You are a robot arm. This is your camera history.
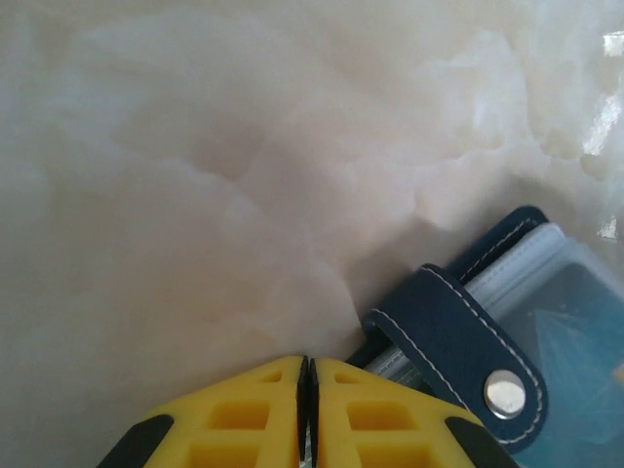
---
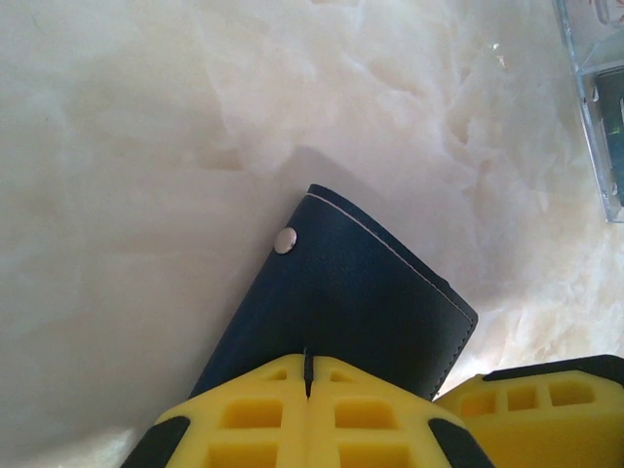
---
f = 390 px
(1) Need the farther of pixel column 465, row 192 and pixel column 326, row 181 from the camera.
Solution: pixel column 465, row 192
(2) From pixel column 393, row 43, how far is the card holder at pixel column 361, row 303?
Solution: 7.4 centimeters
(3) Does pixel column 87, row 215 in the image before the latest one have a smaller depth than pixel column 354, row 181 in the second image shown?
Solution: yes
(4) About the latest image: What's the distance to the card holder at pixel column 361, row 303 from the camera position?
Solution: 9.8 centimeters
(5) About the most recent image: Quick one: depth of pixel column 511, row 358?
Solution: 18.2 centimeters
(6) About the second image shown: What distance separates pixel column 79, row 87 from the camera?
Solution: 7.1 centimeters
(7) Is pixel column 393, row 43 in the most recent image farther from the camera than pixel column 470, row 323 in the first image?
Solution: yes
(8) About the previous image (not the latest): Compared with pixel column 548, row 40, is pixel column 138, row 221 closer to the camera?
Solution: yes
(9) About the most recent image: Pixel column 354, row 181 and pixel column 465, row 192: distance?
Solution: 5.3 centimeters
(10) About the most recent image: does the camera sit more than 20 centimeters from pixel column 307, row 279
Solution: no
